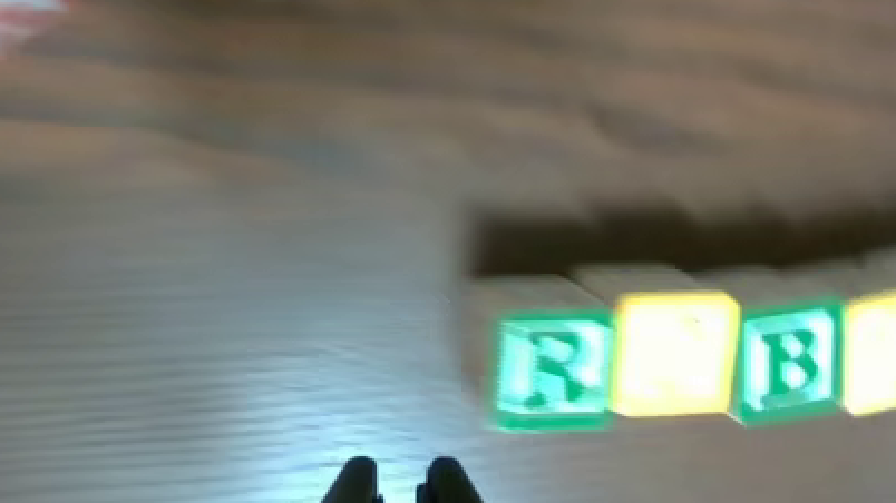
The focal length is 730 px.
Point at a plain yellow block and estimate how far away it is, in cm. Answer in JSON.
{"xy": [674, 363], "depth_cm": 17.4}
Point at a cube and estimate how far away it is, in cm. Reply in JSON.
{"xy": [787, 350], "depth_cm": 17.8}
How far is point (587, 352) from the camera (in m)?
0.170
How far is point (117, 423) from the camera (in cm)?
18.5
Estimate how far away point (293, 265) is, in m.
0.185
